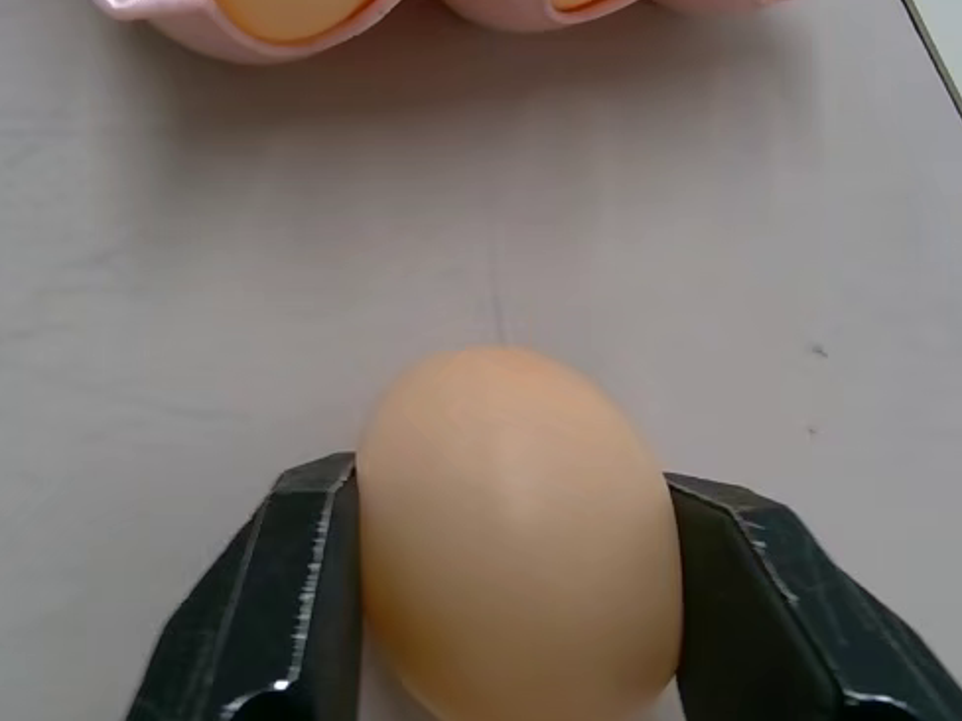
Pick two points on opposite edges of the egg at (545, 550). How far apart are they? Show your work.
Physical size ≈ 3.5 cm
Edge pixels: (362, 557), (677, 546)
Size in the image = sqrt((677 - 362)^2 + (557 - 546)^2) = 315 px
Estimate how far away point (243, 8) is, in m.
0.091
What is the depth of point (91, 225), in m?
0.105
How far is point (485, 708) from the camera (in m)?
0.081
